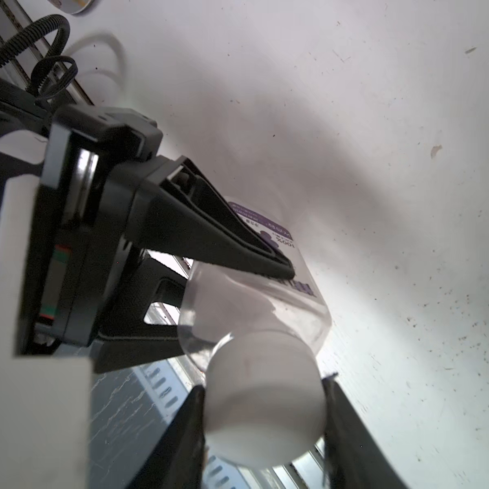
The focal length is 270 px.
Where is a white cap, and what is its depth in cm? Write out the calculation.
Position in the image: (265, 406)
Edges: (204, 399), (324, 399)
Apparent size = 324 - 204 = 120 px
Physical size: about 3.6 cm
Distance = focal length * physical size / apparent size = 270 * 3.6 / 120 = 8.1 cm
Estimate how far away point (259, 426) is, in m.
0.080
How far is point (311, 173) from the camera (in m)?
0.255
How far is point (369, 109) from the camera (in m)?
0.243
